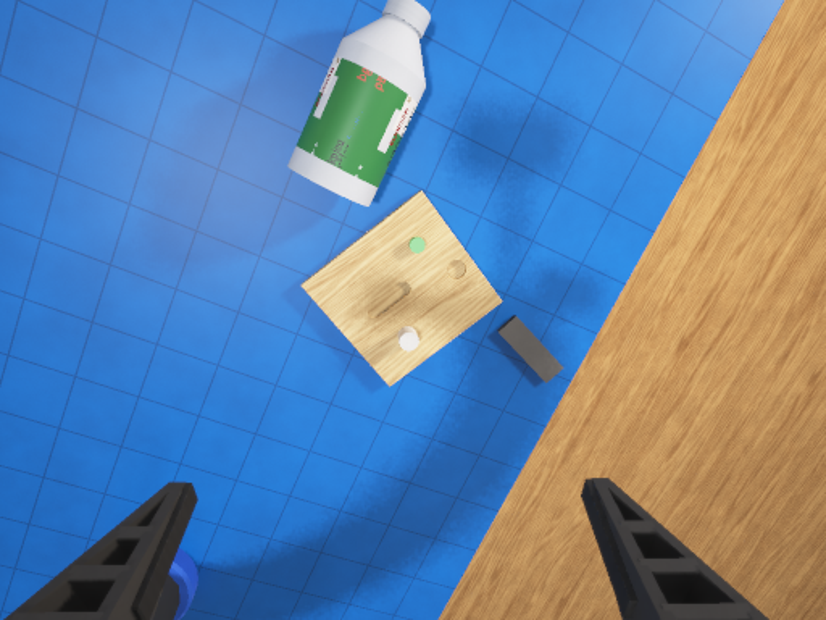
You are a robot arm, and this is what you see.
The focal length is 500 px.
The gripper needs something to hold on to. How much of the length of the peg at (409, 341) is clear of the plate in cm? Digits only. 1.6
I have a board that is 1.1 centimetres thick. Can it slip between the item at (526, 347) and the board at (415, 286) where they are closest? Yes.
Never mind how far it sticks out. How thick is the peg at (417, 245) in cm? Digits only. 1.2
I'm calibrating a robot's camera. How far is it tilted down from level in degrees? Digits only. 72
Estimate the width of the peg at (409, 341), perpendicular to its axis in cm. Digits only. 1.6
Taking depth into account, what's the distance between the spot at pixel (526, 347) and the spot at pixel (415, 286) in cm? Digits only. 11.6
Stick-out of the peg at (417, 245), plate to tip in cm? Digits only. 0.7
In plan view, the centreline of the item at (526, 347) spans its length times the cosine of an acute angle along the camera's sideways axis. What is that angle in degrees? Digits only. 47
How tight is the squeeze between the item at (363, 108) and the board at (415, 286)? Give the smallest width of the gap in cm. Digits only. 2.3
